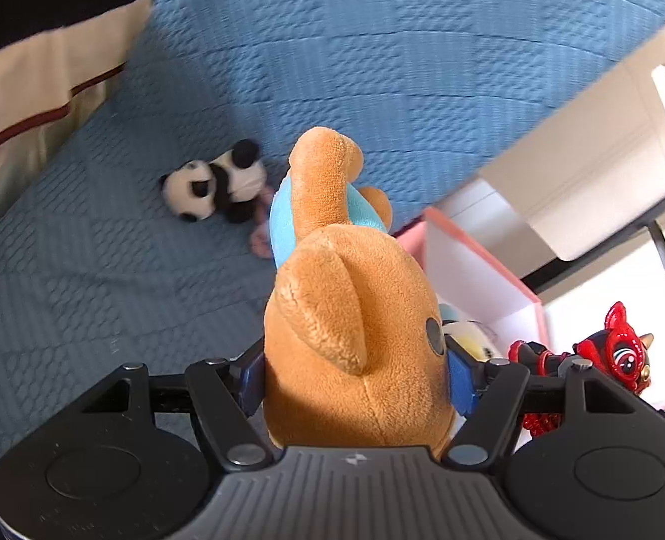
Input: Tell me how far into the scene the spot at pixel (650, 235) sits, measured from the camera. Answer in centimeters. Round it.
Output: 50 cm
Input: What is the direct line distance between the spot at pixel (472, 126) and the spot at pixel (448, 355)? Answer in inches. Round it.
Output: 10 in
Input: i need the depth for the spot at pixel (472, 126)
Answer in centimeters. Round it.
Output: 32 cm
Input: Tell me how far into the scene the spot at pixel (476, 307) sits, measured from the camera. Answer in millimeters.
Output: 602 mm
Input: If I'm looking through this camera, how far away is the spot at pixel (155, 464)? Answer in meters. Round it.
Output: 0.06 m
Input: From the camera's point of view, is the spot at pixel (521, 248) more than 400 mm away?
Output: Yes
